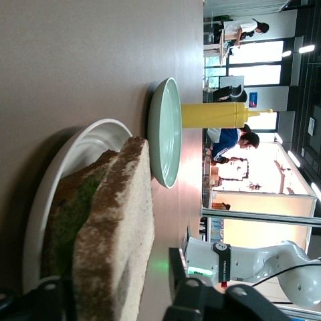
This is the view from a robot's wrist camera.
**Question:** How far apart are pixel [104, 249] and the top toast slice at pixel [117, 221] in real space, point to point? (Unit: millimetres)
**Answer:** 15 mm

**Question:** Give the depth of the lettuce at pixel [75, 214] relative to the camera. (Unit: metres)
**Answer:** 0.166 m

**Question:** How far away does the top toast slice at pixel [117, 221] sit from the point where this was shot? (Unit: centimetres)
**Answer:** 12.1 cm

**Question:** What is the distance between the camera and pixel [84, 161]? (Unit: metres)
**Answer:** 0.217 m

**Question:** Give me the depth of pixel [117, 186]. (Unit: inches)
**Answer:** 5.6 in

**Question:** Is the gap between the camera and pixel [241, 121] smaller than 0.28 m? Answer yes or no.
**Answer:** no

